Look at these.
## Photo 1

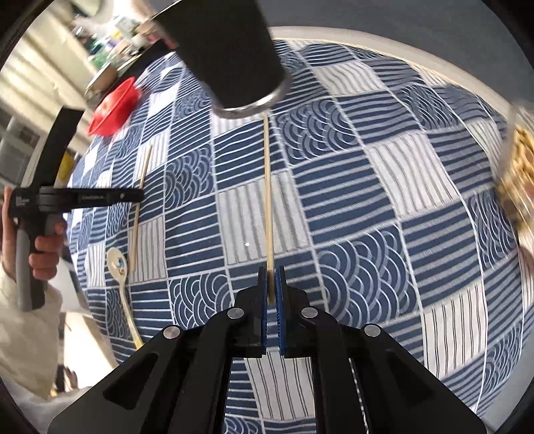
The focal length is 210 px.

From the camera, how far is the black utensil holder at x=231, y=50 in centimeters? 14.1 centimeters
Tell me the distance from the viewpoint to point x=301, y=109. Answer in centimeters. 19.7 centimeters
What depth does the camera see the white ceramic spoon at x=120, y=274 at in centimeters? 21.3 centimeters
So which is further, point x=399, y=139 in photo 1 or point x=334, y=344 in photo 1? Point x=399, y=139 in photo 1
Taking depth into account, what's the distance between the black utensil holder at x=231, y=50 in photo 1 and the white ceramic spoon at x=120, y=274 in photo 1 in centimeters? 28.7 centimeters
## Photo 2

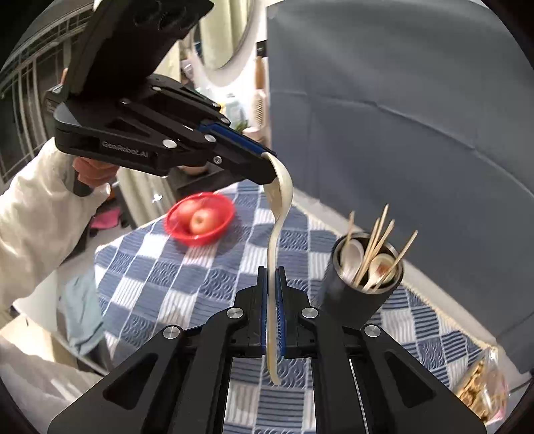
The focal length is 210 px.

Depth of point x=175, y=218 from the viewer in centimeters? 49.8 centimeters
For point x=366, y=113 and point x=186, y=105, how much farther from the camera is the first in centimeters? 22.4 centimeters
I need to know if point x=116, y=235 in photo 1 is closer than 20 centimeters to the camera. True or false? False
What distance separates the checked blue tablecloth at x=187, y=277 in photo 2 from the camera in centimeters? 41.1 centimeters
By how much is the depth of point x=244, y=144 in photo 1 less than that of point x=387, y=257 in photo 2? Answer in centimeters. 4.5 centimeters
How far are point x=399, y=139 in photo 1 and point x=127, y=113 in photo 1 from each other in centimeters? 51.1 centimeters
